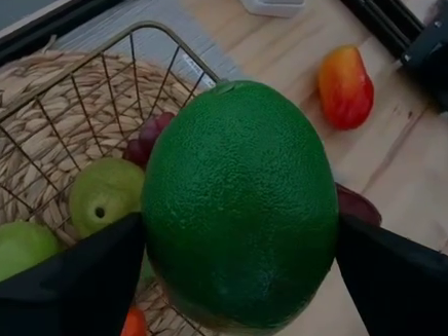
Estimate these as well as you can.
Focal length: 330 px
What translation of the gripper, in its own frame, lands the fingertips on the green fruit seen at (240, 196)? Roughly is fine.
Left by 0 cm; up by 2 cm; back by 2 cm
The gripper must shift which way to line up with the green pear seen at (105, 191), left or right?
Left
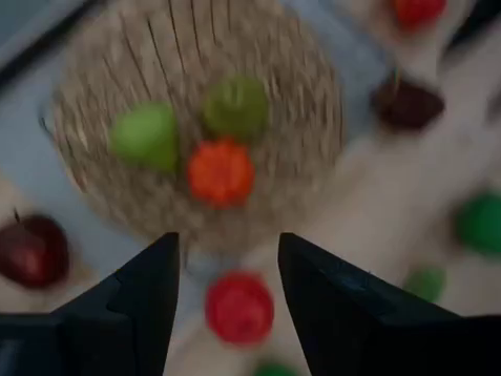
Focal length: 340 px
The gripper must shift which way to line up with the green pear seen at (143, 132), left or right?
Left
